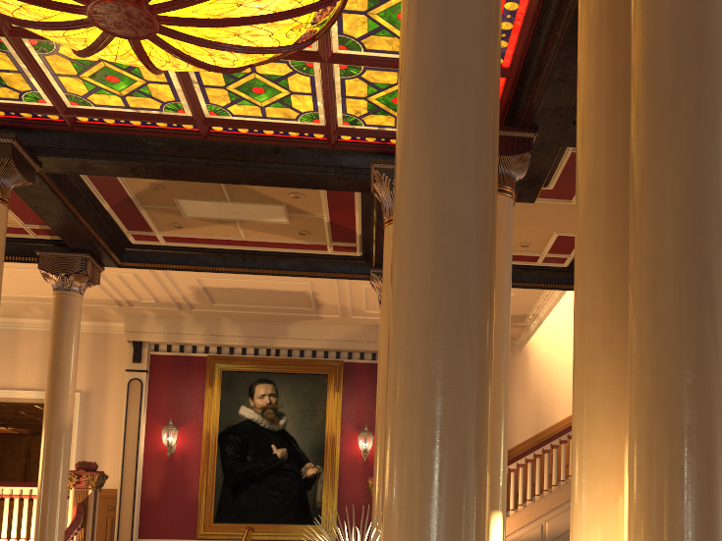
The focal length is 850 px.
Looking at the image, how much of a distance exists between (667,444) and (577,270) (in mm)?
1307

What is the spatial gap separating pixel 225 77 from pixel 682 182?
5.97 metres

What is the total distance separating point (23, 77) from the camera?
28.0 feet

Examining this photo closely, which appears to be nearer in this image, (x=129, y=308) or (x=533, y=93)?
(x=533, y=93)

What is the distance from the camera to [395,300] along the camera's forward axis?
9.29 feet

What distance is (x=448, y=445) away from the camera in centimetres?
258

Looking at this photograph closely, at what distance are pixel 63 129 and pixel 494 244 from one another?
730cm

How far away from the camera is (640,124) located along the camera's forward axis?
9.97 feet

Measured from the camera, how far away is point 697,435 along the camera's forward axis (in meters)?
2.58

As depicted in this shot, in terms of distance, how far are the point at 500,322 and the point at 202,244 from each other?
5.86m

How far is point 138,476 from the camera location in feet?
52.2

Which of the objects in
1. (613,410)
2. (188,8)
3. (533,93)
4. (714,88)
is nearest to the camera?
(714,88)

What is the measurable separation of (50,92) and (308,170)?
2387 mm

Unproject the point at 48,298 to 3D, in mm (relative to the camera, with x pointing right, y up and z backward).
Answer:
(-5334, -573, -15785)

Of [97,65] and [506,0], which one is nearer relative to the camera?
[506,0]

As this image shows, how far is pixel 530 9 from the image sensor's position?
690 cm

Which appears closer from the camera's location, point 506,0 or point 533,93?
point 506,0

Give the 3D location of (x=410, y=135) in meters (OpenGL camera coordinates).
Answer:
(0.16, 0.43, -2.96)

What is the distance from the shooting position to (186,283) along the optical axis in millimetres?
14504

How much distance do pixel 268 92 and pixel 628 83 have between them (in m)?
5.01

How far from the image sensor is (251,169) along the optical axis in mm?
9299

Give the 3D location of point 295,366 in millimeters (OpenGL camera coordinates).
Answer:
(-1254, -1824, -16572)

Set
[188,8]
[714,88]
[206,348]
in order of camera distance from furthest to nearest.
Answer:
[206,348], [188,8], [714,88]
